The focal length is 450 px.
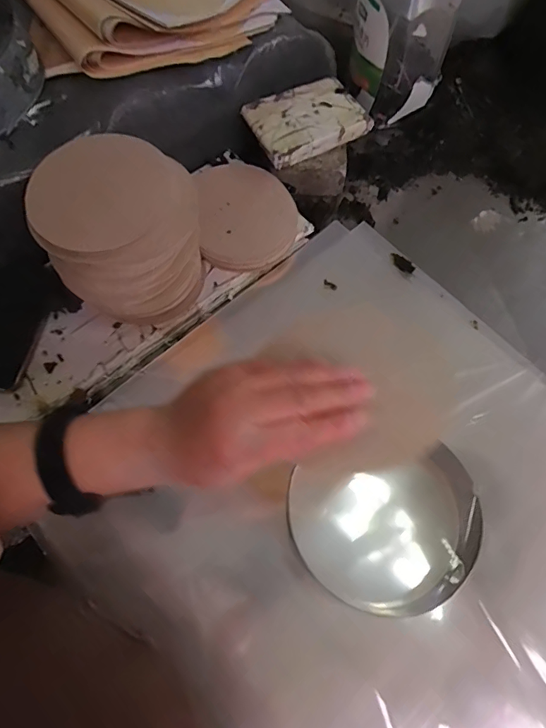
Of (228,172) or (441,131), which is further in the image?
(441,131)

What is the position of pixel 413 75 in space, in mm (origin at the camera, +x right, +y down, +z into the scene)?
(190, -392, 613)

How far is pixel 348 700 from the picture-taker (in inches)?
16.16

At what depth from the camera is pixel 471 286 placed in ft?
1.92

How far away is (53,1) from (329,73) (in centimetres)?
35.9

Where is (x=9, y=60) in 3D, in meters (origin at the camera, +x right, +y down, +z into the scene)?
(-0.270, -0.312, 0.464)

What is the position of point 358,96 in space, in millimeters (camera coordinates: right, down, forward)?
(125, -390, 660)

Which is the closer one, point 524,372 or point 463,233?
point 524,372

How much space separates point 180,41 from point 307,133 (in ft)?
0.59

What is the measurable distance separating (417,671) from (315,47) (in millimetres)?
754

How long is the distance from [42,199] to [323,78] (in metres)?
0.42

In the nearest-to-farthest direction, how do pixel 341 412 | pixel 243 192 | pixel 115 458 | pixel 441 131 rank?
pixel 341 412 → pixel 115 458 → pixel 243 192 → pixel 441 131

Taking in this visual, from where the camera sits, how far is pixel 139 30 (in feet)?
1.62

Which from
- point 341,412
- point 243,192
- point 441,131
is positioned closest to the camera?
point 341,412

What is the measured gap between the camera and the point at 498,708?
405 mm

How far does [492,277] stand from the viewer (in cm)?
59.4

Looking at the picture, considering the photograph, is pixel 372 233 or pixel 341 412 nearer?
pixel 341 412

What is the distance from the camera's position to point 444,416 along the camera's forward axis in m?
0.51

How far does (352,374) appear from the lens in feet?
0.93

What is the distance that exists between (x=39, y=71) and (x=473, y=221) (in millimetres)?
569

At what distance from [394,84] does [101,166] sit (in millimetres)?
417

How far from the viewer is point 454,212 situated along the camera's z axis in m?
0.63

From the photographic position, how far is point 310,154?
589 mm
